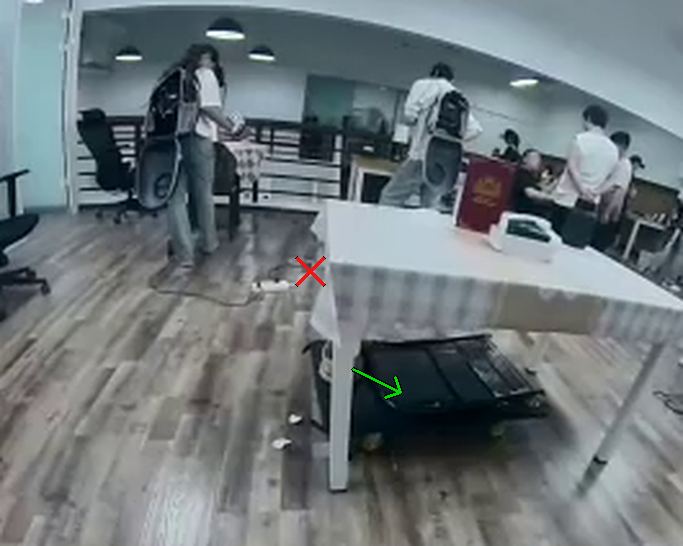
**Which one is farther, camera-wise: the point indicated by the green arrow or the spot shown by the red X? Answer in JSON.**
{"estimate": "spot shown by the red X"}

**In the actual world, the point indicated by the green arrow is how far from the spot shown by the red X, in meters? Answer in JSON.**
{"estimate_m": 1.68}

